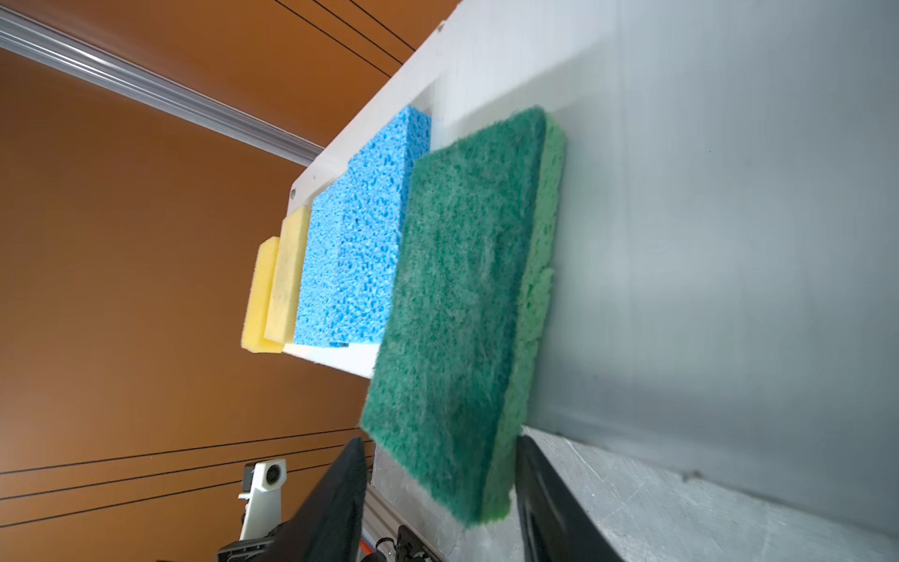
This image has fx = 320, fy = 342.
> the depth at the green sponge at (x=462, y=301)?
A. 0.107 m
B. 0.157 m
A. 0.107 m
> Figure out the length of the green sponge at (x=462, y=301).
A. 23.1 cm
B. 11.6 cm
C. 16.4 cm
B. 11.6 cm
